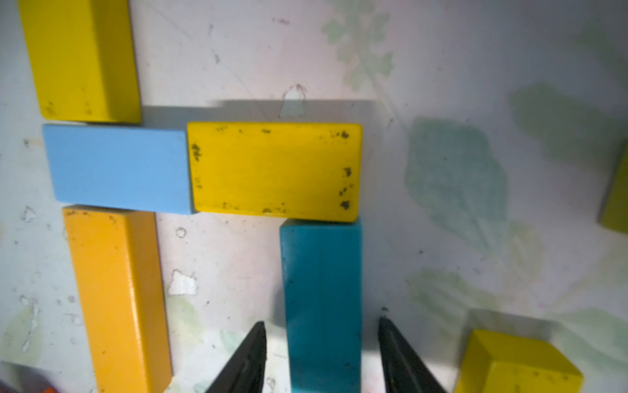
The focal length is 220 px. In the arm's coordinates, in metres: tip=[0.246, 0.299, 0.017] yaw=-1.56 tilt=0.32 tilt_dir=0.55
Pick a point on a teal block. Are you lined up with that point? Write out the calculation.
Teal block: at (321, 247)
Where the gripper would land: (316, 327)
Offset right in the picture ≈ 0.003 m
Offset up in the picture ≈ 0.040 m
Picture right, in the arm's axes = (cos(yaw), sin(yaw)) = (cos(-1.56), sin(-1.56)) = (0.011, -1.000)
Picture up, in the arm's axes = (-sin(yaw), cos(yaw)) = (1.000, 0.011)
Move = offset right × picture right + offset up × picture up = 0.003 × (0.011, -1.000) + 0.040 × (1.000, 0.011) = (0.040, -0.003) m
New position = tip + move = (0.246, 0.299) + (0.040, -0.003) = (0.286, 0.296) m
Length of the move = √(0.040² + (-0.003)²) = 0.040 m
Lined up (within 0.02 m)? 0.040 ≥ 0.02, so no
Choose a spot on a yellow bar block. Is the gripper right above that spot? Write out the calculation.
Yellow bar block: at (79, 41)
Where the gripper would land: (316, 327)
Offset right in the picture ≈ -0.081 m
Offset up in the picture ≈ 0.103 m
Picture right, in the arm's axes = (cos(yaw), sin(yaw)) = (cos(-1.56), sin(-1.56)) = (0.011, -1.000)
Picture up, in the arm's axes = (-sin(yaw), cos(yaw)) = (1.000, 0.011)
Move = offset right × picture right + offset up × picture up = -0.081 × (0.011, -1.000) + 0.103 × (1.000, 0.011) = (0.102, 0.082) m
New position = tip + move = (0.246, 0.299) + (0.102, 0.082) = (0.348, 0.381) m
Length of the move = √(0.102² + 0.082²) = 0.131 m
Lined up (within 0.02 m)? 0.131 ≥ 0.02, so no
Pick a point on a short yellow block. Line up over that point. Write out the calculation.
Short yellow block: at (507, 363)
Where the gripper would land: (316, 327)
Offset right in the picture ≈ 0.069 m
Offset up in the picture ≈ 0.002 m
Picture right, in the arm's axes = (cos(yaw), sin(yaw)) = (cos(-1.56), sin(-1.56)) = (0.011, -1.000)
Picture up, in the arm's axes = (-sin(yaw), cos(yaw)) = (1.000, 0.011)
Move = offset right × picture right + offset up × picture up = 0.069 × (0.011, -1.000) + 0.002 × (1.000, 0.011) = (0.003, -0.069) m
New position = tip + move = (0.246, 0.299) + (0.003, -0.069) = (0.249, 0.230) m
Length of the move = √(0.003² + (-0.069)²) = 0.069 m
Lined up before moving (within 0.02 m)? 0.069 ≥ 0.02, so no
